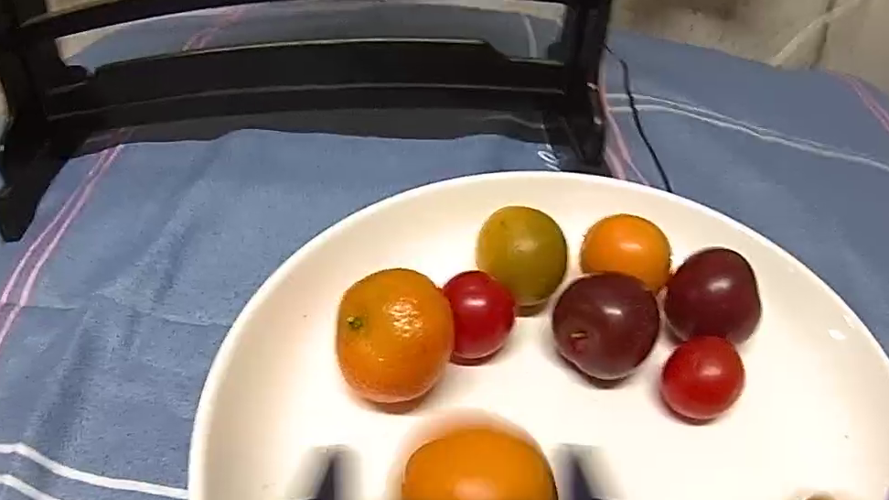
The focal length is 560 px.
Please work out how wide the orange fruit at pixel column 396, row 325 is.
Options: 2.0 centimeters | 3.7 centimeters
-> 3.7 centimeters
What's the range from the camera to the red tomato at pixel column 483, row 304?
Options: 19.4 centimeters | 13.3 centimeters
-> 19.4 centimeters
